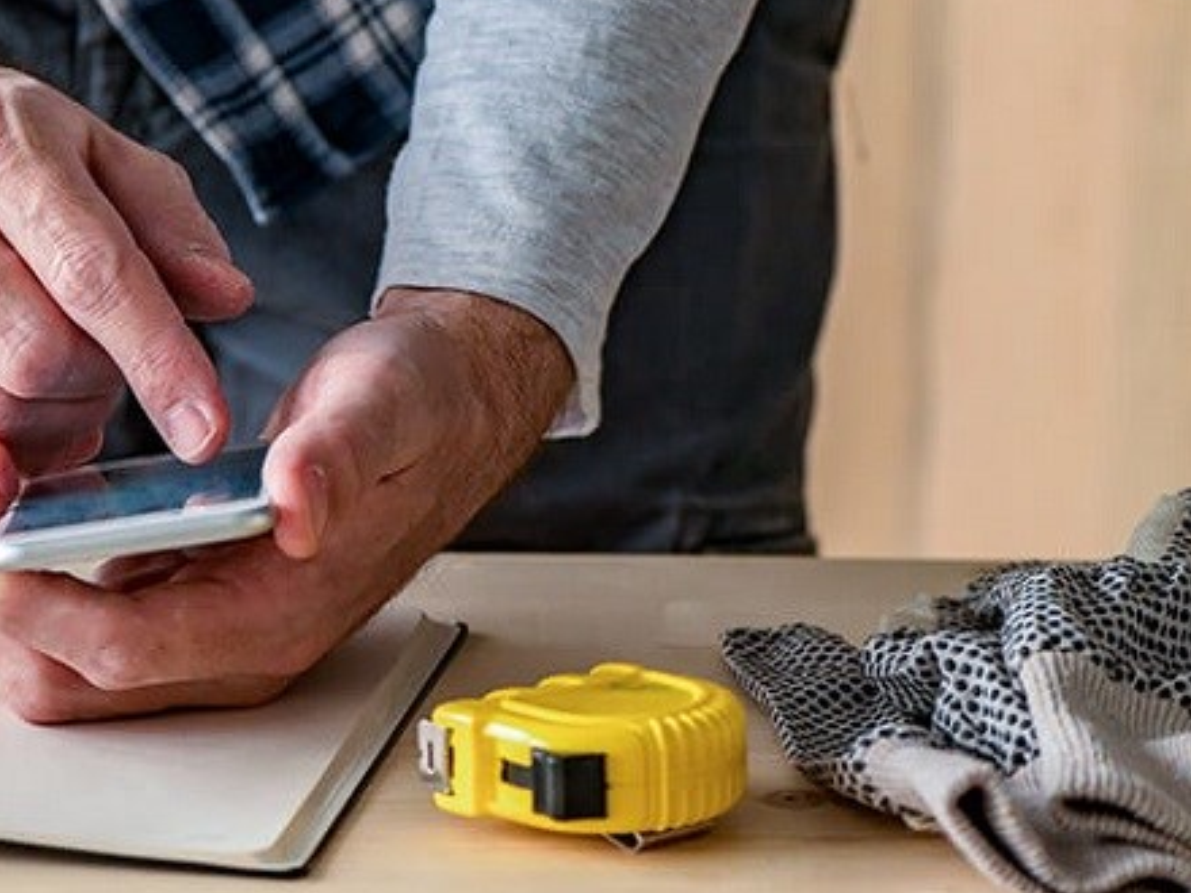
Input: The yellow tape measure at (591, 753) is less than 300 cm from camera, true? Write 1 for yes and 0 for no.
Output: 1
